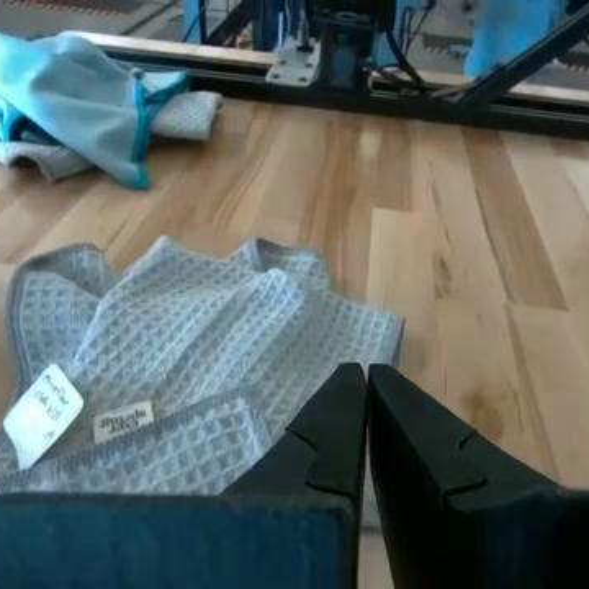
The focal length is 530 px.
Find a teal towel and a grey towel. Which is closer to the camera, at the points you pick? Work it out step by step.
Teal towel: pixel (53, 89), depth ≈ 42.9 cm
Grey towel: pixel (206, 336), depth ≈ 26.2 cm
Depths: 26.2 < 42.9
Answer: grey towel
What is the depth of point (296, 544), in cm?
3.5
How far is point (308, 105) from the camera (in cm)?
58.2
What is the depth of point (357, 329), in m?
0.298
